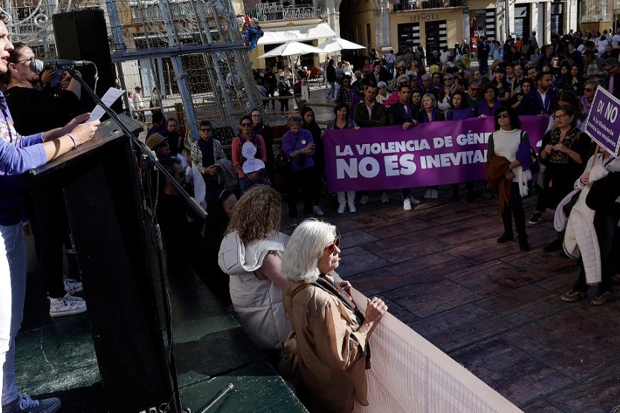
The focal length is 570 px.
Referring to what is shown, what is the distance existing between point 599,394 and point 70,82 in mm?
4346

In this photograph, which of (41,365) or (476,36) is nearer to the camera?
(41,365)

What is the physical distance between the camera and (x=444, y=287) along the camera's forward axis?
21.3ft

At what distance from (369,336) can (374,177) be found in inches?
243

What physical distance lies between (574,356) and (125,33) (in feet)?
27.5

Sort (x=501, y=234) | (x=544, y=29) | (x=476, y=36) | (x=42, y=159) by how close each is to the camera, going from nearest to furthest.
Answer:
(x=42, y=159), (x=501, y=234), (x=476, y=36), (x=544, y=29)

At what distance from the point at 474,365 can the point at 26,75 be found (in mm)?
4182

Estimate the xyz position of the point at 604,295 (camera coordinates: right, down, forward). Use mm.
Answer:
(2834, 839, 5963)

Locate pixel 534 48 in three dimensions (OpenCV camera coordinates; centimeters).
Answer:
(870, -627, 2292)

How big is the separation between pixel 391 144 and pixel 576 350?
187 inches

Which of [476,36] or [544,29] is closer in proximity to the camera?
[476,36]

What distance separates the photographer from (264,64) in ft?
104

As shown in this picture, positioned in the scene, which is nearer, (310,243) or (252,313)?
(310,243)

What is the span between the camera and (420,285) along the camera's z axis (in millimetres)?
6562

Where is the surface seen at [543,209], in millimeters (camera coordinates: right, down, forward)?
(3158, 13, 8186)

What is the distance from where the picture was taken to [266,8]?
3186 centimetres

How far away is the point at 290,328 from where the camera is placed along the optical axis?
375 centimetres

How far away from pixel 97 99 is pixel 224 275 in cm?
218

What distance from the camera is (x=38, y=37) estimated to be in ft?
29.9

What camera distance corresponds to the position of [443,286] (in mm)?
6506

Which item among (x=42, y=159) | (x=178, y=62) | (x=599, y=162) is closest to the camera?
(x=42, y=159)

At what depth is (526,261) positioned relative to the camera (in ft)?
23.1

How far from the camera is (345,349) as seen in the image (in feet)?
9.94
